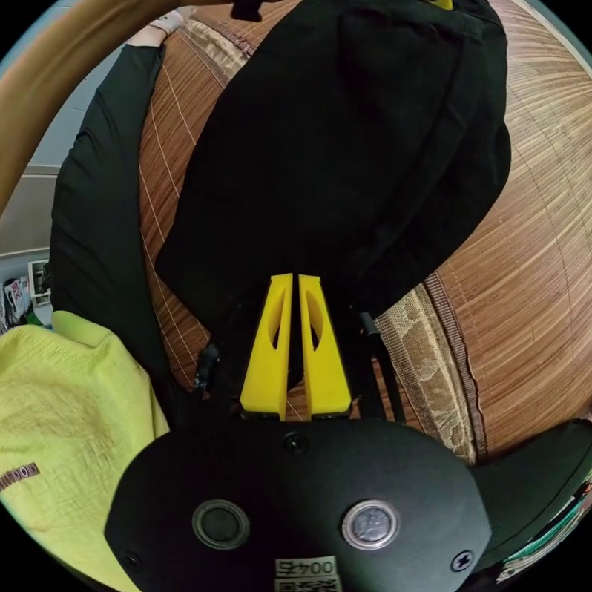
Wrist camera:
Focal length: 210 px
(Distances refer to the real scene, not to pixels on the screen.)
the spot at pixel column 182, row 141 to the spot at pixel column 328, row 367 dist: 11 inches
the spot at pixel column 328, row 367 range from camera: 3 inches
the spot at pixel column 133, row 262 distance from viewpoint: 10 inches
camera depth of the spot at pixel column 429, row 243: 4 inches
